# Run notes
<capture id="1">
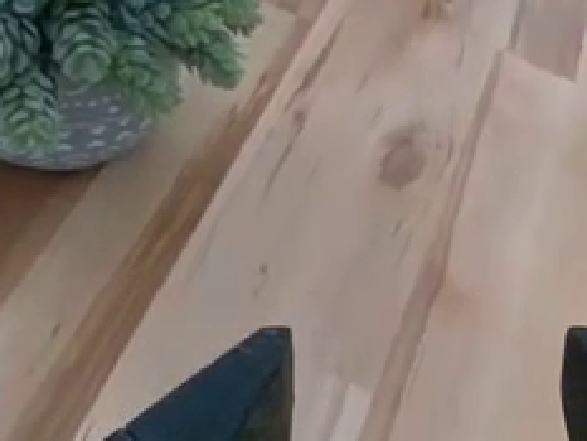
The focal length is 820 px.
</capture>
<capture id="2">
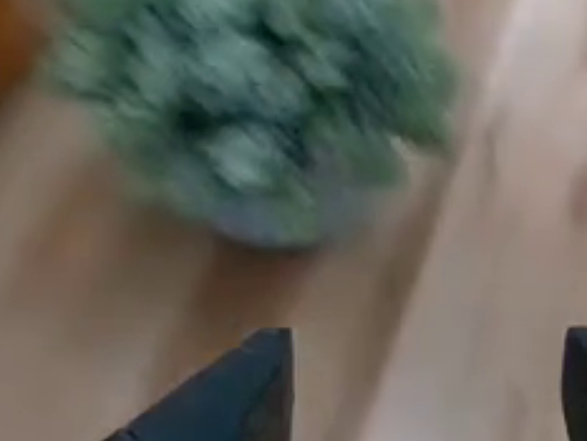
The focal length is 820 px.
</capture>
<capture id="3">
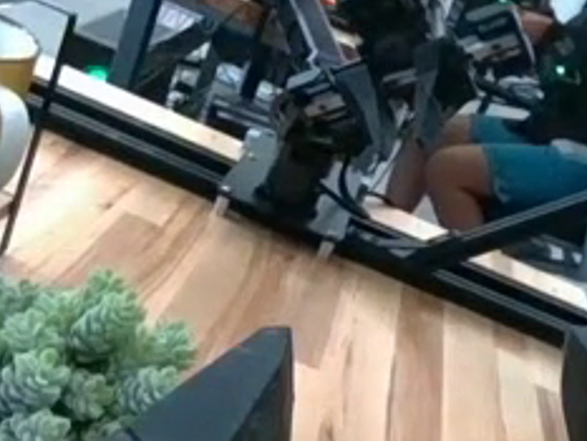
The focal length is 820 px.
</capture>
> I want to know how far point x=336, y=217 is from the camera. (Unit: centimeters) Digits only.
80.9
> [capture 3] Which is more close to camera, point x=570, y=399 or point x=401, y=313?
point x=570, y=399
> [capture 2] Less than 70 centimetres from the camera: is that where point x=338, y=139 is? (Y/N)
Y.
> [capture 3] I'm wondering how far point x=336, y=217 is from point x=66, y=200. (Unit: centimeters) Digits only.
25.6
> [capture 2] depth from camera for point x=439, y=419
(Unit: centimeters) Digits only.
31.3
